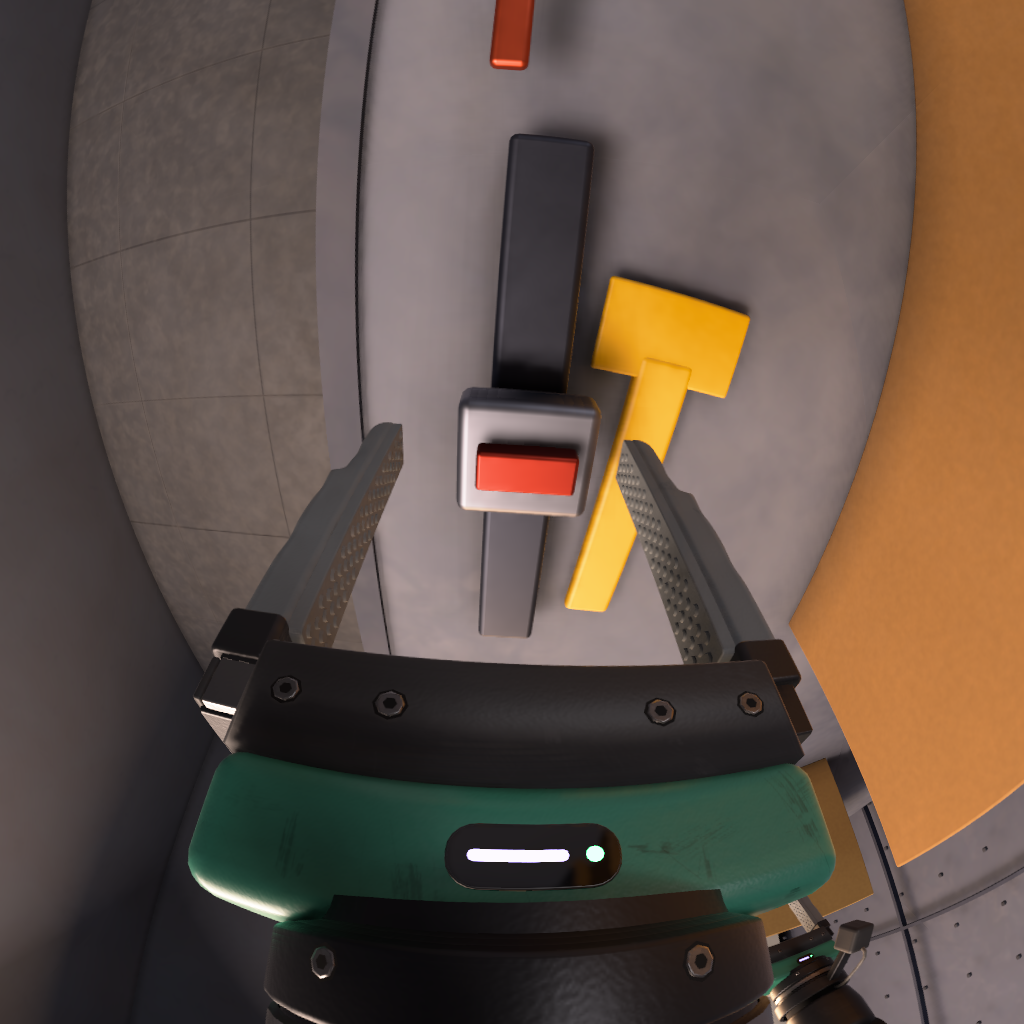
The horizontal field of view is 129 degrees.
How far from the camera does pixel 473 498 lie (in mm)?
203

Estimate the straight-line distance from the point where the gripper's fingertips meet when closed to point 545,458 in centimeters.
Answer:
2.0

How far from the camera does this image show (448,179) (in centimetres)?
16.5

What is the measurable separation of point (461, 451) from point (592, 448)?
5.5 cm

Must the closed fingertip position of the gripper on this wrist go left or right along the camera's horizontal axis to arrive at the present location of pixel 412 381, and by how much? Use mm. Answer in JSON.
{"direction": "left", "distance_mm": 50}

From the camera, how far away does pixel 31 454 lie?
2.467 feet

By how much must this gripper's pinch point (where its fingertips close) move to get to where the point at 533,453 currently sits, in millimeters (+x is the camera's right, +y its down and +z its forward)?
(9, -1, 16)

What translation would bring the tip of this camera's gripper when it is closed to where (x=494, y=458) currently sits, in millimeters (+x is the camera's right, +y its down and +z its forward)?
(-7, 1, 14)

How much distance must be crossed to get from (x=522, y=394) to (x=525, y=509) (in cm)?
5.2

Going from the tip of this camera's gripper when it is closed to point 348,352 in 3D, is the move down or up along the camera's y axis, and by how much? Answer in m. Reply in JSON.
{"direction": "up", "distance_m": 0.056}

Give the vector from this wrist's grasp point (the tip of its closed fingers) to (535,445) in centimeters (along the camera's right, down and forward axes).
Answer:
(1.0, -0.5, 2.2)

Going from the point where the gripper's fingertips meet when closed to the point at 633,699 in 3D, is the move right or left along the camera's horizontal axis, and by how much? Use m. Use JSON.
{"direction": "right", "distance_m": 0.017}

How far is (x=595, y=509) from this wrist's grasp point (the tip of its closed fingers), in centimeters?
10.1

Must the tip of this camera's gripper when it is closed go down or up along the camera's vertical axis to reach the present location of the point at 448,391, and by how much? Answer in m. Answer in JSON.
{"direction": "up", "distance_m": 0.038}

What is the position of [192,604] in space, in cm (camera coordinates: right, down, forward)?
(-124.3, 36.0, 144.8)

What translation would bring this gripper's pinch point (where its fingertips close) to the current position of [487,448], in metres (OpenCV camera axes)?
(-0.010, -0.003, 0.017)

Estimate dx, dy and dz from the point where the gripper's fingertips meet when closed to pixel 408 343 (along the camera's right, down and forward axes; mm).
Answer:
(-51, -60, 42)

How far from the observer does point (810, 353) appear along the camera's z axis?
20.6 cm

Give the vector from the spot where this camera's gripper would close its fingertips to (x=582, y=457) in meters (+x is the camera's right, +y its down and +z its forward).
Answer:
(0.030, -0.001, 0.025)

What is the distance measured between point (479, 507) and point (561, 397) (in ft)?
0.200
